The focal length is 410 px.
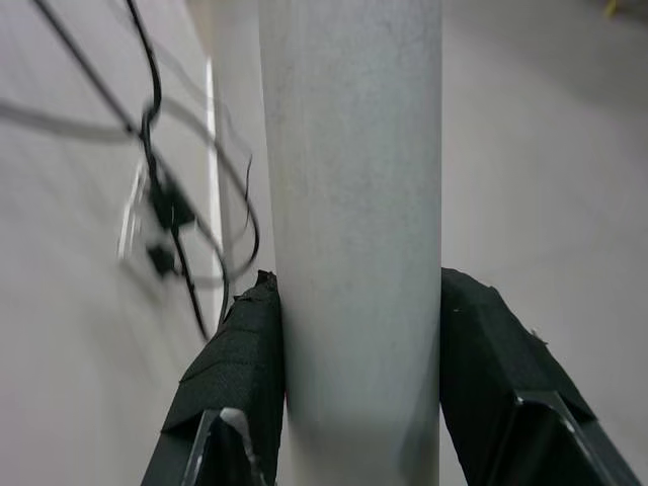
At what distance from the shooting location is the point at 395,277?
2.91 inches

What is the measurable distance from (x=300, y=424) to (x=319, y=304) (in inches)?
1.12

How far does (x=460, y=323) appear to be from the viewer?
0.077 metres

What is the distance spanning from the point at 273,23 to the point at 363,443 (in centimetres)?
8.1

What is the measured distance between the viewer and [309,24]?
0.229ft

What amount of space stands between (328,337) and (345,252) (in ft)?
0.055

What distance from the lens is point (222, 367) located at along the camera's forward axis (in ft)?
0.216

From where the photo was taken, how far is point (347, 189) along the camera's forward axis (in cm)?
7.2

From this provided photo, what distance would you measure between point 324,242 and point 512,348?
36 mm

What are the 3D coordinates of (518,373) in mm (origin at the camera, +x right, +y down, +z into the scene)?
(28, 20, 61)

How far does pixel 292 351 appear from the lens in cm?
8.3

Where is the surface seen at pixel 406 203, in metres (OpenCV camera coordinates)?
(0.013, -0.006, 0.073)

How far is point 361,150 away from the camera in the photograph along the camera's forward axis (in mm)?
70

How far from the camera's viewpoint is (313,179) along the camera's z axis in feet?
0.241

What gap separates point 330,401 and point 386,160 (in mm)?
47

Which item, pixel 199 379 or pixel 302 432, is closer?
pixel 199 379

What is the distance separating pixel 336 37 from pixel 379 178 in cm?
2.5

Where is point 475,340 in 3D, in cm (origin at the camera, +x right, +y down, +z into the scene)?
(2.5, 1.8, 7.0)

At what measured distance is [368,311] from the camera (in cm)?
7.4
